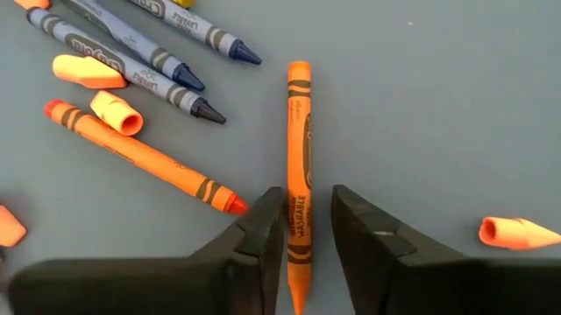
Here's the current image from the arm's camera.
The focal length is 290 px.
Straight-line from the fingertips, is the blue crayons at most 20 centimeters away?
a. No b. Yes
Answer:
b. Yes
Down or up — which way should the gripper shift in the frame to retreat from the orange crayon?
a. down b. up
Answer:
a. down
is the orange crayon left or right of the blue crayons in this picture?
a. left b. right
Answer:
b. right
